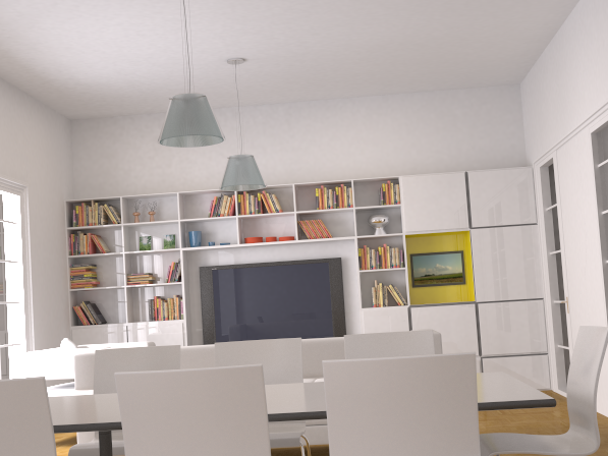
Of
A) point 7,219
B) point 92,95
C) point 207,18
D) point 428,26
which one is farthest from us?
point 92,95

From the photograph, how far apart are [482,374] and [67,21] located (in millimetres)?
4723

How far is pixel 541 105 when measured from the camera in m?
9.47

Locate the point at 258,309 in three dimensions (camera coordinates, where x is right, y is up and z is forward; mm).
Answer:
(-530, -947, 10413)

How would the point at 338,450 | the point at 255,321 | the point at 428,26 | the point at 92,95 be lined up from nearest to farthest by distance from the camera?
the point at 338,450 < the point at 428,26 < the point at 92,95 < the point at 255,321

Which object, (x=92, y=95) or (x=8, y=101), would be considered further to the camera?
(x=92, y=95)

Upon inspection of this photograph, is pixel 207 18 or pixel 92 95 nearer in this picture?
pixel 207 18

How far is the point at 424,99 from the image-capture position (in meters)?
10.6

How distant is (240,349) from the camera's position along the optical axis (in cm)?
488

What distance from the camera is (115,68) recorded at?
28.8 feet

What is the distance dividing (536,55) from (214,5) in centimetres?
378

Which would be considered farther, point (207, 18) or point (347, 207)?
point (347, 207)

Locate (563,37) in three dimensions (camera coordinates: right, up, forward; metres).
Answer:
(2.37, 1.74, 8.28)

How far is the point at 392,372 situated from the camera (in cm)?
276

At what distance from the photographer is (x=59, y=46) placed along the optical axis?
7.94 metres

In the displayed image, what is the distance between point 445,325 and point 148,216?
3.68 metres

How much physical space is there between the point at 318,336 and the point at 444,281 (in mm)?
1578

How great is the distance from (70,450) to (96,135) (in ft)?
23.0

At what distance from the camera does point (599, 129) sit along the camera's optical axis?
292 inches

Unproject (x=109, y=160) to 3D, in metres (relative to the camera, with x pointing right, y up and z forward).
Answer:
(-2.34, 0.81, 10.85)

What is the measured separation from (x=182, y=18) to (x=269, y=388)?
4.13 meters

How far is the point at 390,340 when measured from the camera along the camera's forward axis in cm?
483

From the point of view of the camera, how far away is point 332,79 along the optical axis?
9779 mm
